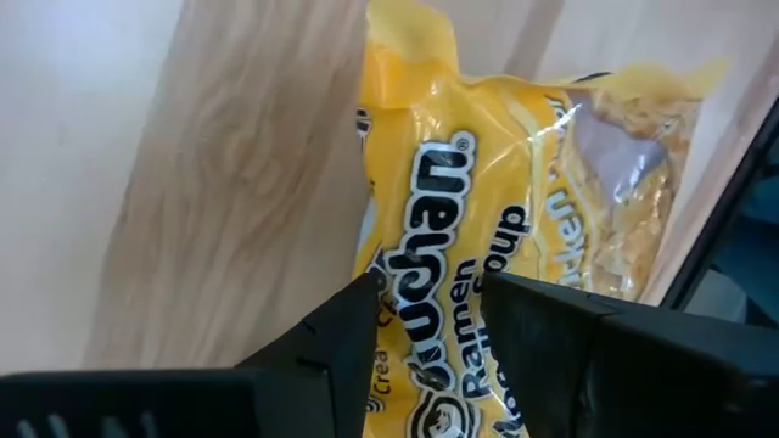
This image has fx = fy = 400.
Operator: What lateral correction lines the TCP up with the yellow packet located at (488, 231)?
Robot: Right 0.013 m
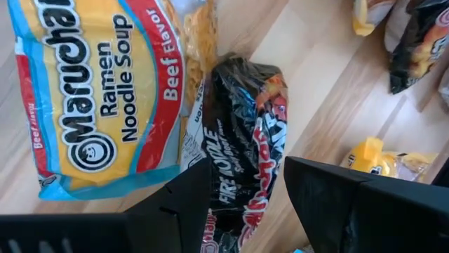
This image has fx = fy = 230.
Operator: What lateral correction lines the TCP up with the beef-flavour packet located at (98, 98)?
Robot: Left 0.077 m
